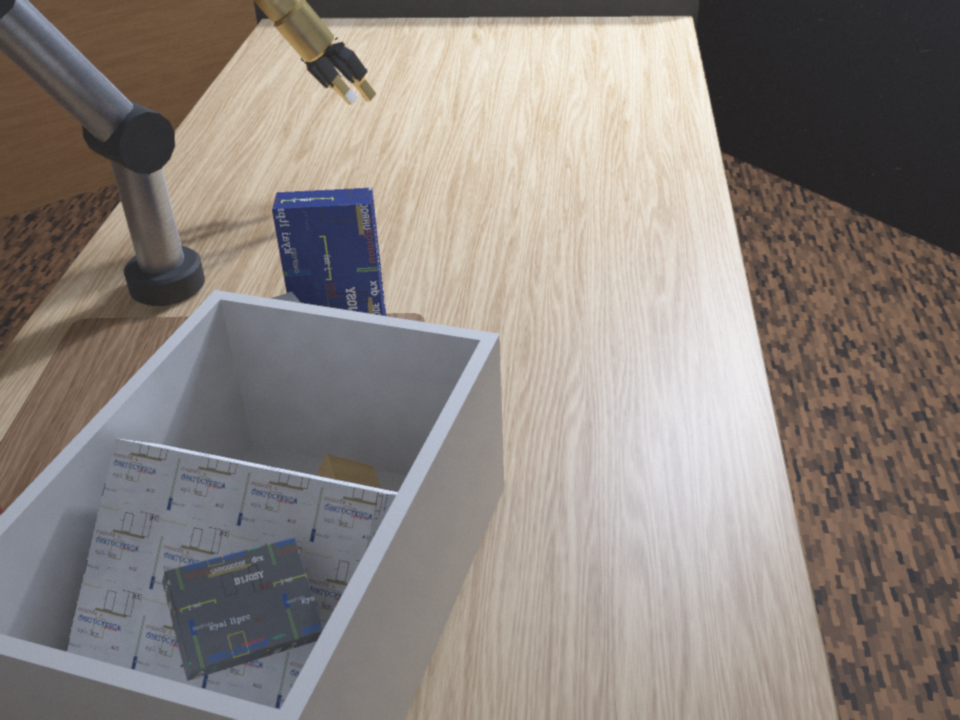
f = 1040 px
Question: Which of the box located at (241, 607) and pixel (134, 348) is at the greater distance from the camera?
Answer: Looking at the box located at (241, 607) and pixel (134, 348), the one further back is pixel (134, 348).

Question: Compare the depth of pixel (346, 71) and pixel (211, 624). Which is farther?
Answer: Comparing pixel (346, 71) with pixel (211, 624), the object at greater depth is pixel (346, 71).

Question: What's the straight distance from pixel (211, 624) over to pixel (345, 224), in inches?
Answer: The segment joining pixel (211, 624) and pixel (345, 224) has a length of 18.6 in.

